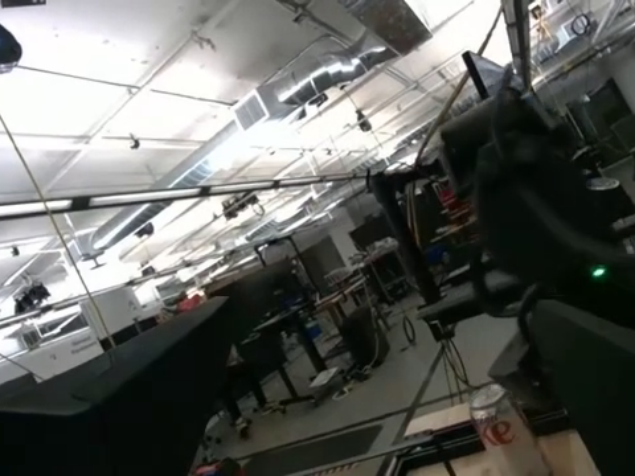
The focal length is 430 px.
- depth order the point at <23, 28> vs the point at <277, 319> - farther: the point at <277, 319>
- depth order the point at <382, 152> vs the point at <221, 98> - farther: the point at <382, 152>
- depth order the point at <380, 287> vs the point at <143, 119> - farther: the point at <380, 287>
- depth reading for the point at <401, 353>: 4.38 metres
